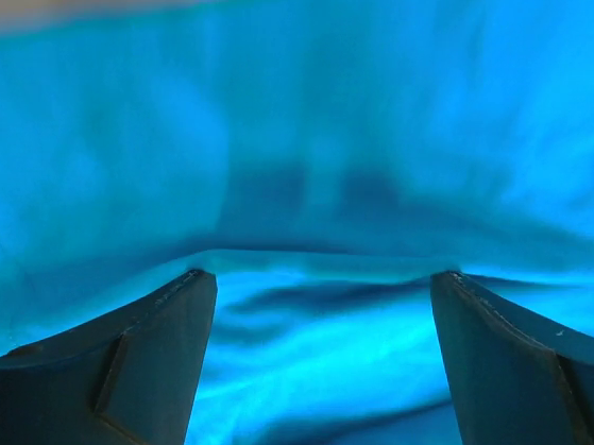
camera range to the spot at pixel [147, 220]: 14.0 cm
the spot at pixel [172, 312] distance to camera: 11.0 cm
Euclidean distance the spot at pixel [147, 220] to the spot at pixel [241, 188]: 3.4 cm
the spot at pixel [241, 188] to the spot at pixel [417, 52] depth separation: 2.1 cm
